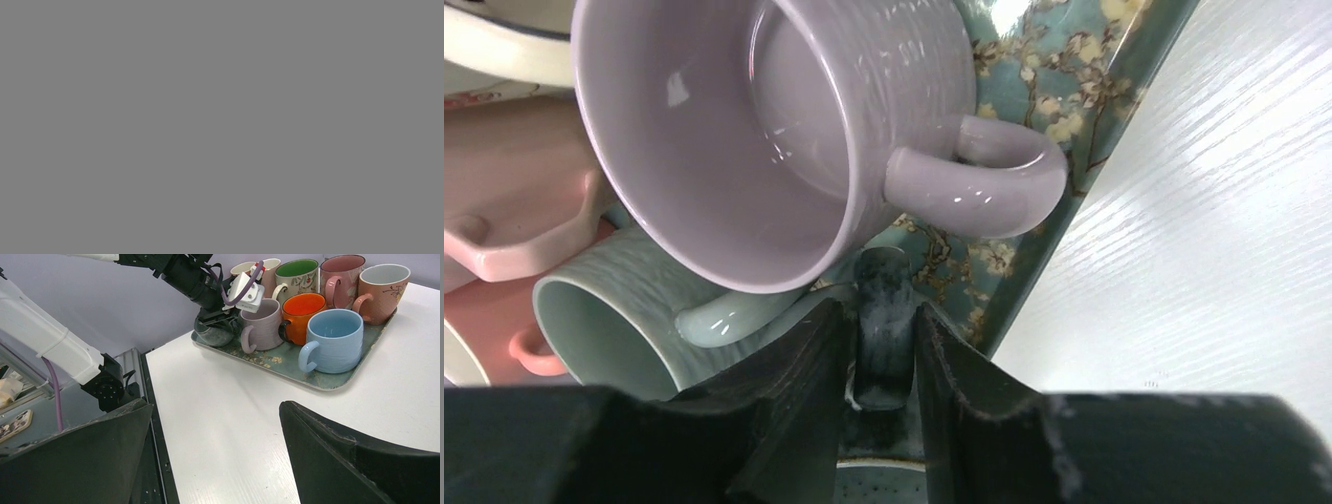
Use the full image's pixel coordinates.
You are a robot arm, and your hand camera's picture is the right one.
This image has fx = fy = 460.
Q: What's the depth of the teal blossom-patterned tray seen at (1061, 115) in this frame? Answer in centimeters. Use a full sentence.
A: Measured from the camera, the teal blossom-patterned tray seen at (1061, 115) is 15.9 cm away.
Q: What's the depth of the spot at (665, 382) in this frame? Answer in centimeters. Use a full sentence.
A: Measured from the camera, the spot at (665, 382) is 22.4 cm away.
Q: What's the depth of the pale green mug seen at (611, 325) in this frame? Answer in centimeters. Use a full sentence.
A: Measured from the camera, the pale green mug seen at (611, 325) is 22.5 cm away.
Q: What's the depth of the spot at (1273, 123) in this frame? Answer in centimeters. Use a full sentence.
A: Measured from the camera, the spot at (1273, 123) is 14.0 cm away.
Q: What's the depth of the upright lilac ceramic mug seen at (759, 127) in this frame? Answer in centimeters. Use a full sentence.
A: Measured from the camera, the upright lilac ceramic mug seen at (759, 127) is 19.7 cm away.
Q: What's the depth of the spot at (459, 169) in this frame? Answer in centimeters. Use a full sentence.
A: Measured from the camera, the spot at (459, 169) is 18.0 cm away.
